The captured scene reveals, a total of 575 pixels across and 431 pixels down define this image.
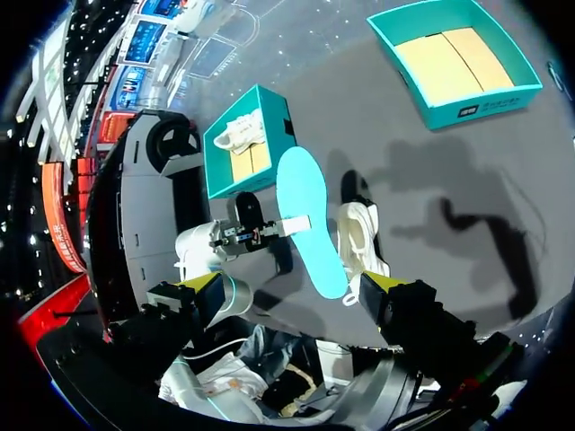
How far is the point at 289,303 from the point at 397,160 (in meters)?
0.61

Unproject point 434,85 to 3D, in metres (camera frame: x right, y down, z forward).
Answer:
(0.272, -0.231, 0.230)

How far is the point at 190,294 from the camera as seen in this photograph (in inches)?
2.65

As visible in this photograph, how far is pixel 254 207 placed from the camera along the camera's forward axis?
0.36 metres

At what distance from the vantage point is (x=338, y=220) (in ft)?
1.44

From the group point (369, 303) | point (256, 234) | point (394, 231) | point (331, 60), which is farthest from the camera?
point (331, 60)

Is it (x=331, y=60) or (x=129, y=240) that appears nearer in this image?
(x=331, y=60)

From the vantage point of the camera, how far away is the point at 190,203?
2.50m

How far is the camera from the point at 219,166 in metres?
0.78

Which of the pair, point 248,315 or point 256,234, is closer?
point 256,234

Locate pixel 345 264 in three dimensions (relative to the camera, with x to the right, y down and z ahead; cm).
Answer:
(12.7, 13.7, 42.5)

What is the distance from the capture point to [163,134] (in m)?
2.22

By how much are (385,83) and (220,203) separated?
868 mm

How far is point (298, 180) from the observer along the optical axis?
0.31 meters

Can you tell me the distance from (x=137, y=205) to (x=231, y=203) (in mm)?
2402

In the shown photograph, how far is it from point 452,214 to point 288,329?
0.72 m

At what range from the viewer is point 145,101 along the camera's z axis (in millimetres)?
4135

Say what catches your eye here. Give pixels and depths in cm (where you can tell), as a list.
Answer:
- shoe [360,237]
- insole [311,213]: 29.7 cm
